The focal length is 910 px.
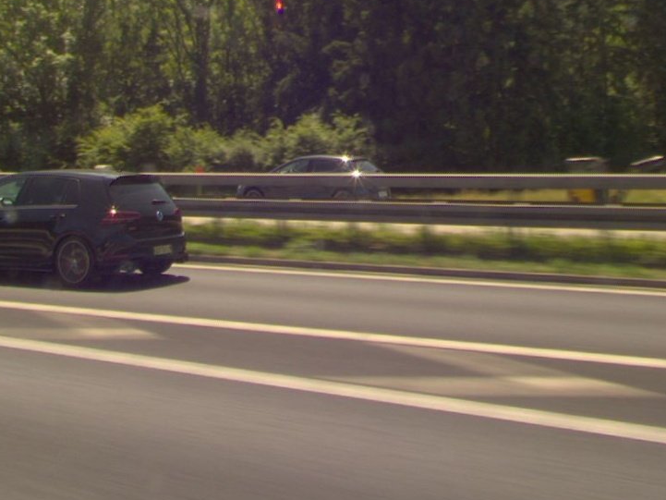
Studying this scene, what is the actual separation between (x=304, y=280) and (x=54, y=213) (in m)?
3.33

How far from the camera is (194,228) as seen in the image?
10738 mm

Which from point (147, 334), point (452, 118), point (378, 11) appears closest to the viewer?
point (147, 334)

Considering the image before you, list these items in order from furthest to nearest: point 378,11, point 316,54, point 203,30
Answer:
point 203,30 → point 316,54 → point 378,11

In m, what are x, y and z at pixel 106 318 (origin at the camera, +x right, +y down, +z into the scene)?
(-2.24, 0.65, 8.97)

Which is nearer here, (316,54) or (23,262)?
(23,262)

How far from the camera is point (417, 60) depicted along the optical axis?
51706 mm

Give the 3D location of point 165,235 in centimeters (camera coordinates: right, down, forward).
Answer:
(-196, -17, 1058)

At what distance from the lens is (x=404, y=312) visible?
9.52m

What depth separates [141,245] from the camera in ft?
35.2

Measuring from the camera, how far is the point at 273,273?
12.9m

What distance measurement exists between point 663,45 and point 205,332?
2174 inches

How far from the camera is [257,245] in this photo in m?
15.5

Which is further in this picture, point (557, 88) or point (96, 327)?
point (557, 88)

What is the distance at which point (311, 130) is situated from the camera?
1965 inches

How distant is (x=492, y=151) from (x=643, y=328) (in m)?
44.8

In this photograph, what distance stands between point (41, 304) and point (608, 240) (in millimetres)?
7844

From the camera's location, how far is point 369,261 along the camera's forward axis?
13474 mm

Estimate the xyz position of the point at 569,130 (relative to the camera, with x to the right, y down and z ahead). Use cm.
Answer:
(1447, -709, 5594)

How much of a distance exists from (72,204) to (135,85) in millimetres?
64286

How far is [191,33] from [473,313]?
6762cm

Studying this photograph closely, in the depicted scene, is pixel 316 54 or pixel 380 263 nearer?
pixel 380 263

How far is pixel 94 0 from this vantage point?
6204 centimetres
